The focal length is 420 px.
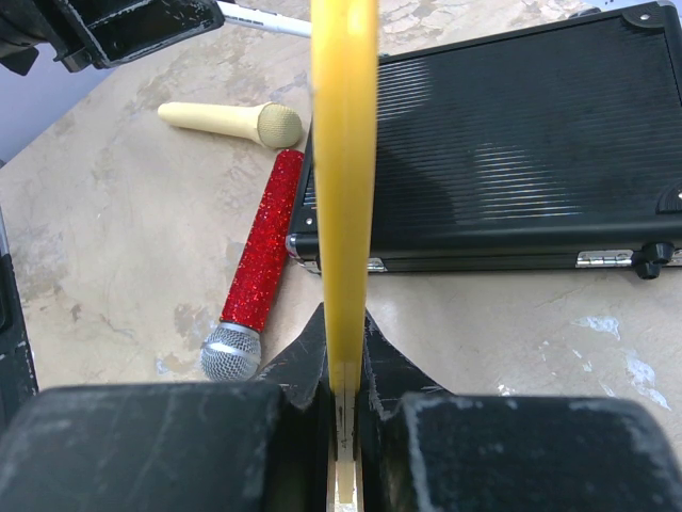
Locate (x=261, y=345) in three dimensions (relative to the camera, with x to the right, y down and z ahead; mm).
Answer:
(-79, 74, 378)

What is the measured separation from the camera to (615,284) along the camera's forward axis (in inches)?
11.64

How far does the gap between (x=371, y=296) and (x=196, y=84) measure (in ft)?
1.438

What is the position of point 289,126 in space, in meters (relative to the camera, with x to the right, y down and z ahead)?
(-0.064, -0.145, 0.445)

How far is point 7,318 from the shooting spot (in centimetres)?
51.5

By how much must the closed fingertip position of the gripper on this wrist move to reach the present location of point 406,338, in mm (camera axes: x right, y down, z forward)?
(47, 42, 185)

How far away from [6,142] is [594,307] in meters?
0.903

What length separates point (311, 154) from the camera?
0.375 metres

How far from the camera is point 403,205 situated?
31.5 centimetres

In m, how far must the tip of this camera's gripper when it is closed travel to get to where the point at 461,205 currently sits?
0.179

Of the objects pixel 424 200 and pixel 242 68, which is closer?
pixel 424 200

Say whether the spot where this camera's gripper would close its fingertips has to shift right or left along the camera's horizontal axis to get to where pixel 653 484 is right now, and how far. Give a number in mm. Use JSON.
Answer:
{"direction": "right", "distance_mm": 23}

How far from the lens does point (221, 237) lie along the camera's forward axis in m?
0.453

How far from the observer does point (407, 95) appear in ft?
1.182

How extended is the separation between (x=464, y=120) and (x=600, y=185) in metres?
0.112

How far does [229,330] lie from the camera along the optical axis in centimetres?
34.9

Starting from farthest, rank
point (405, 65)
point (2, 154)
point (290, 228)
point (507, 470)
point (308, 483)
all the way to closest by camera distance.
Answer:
point (2, 154) > point (405, 65) > point (290, 228) > point (308, 483) > point (507, 470)

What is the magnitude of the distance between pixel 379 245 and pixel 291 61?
0.352m

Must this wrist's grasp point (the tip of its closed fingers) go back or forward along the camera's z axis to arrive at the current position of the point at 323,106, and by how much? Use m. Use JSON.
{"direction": "back", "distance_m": 0.095}

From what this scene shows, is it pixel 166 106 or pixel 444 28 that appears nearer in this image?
pixel 444 28

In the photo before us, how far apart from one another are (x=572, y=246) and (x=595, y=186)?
0.139 ft

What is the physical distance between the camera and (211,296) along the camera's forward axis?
424 mm

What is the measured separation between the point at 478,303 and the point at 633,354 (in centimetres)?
10.5

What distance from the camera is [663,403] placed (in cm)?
25.8

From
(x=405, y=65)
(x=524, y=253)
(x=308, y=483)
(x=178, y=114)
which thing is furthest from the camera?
(x=178, y=114)

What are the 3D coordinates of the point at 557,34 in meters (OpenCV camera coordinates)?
(0.167, -0.183, 0.332)

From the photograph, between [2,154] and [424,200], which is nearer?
[424,200]
